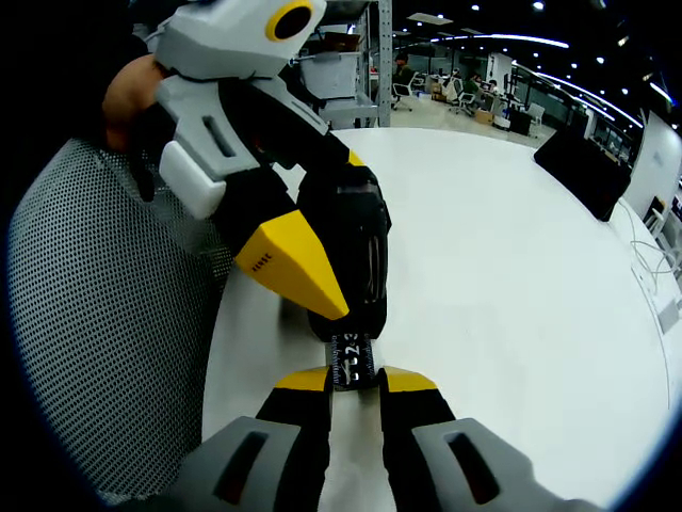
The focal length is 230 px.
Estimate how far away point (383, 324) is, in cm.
12.5
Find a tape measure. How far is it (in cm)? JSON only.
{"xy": [352, 347], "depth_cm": 12.3}
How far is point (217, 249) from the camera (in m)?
0.21
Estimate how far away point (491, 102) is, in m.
2.88
